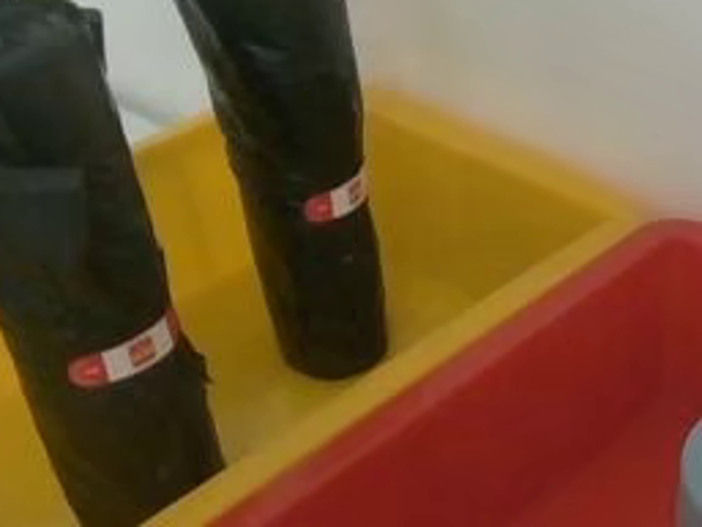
depth of the red-and-white label at (129, 353) = 293mm
distance camera to the spot at (293, 288) = 370mm
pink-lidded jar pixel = Not found
farthest of the spot at (564, 173) and the bag at (80, 285) = The spot at (564, 173)
